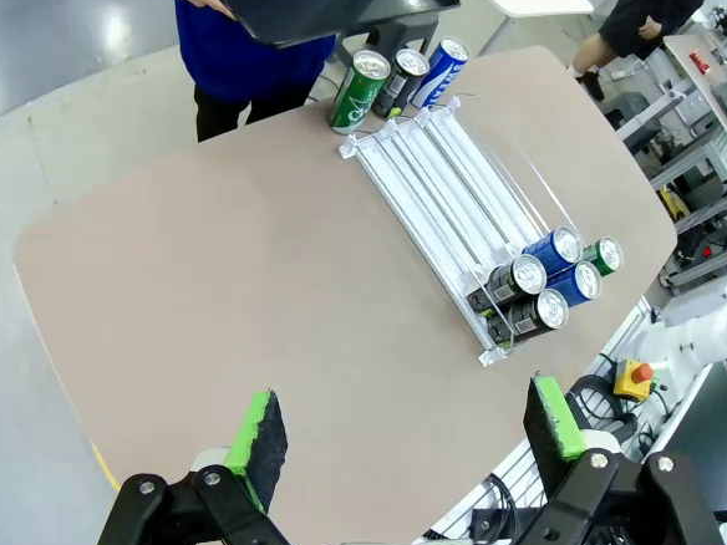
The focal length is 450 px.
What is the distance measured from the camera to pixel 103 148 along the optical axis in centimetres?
141.0

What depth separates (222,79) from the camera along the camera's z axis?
788 mm

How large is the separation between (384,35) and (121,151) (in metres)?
1.094

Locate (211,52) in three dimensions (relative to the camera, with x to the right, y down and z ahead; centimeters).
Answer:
(-27.8, -39.7, 71.9)

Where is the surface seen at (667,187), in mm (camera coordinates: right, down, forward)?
(1815, -507, 2229)

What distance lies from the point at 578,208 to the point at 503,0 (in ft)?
2.127

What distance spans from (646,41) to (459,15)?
3.854ft

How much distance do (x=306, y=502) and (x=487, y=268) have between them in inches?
16.43

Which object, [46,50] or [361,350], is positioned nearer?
[361,350]

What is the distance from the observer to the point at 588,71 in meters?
2.332

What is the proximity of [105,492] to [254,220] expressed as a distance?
42.15 inches

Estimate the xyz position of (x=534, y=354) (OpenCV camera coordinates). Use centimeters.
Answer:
(26.3, 12.6, 65.2)

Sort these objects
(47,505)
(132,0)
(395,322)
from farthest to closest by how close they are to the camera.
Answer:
(132,0)
(47,505)
(395,322)

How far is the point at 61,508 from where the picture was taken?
995mm

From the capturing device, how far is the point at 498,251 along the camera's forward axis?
68.0cm

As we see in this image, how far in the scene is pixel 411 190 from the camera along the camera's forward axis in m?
0.661

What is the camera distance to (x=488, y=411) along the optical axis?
0.595m

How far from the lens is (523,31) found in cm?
265.4

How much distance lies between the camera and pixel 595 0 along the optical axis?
3.036 metres

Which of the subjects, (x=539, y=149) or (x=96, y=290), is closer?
(x=96, y=290)

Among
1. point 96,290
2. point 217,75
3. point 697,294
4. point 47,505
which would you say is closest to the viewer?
point 96,290

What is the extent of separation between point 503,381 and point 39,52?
2.099 metres
